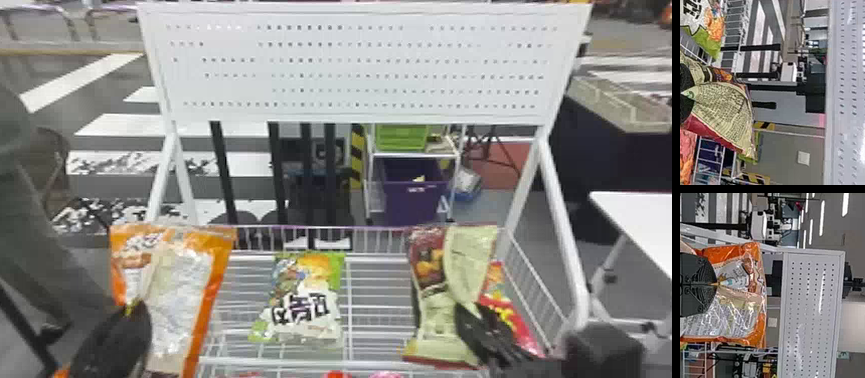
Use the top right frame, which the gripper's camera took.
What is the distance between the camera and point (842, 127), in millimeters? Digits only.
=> 391
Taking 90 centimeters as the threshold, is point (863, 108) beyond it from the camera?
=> Nope.
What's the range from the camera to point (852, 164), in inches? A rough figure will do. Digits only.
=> 15
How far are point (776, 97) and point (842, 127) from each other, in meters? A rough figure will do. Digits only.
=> 1.79
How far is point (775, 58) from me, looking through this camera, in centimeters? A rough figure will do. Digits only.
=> 586
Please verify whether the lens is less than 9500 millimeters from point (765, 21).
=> Yep.
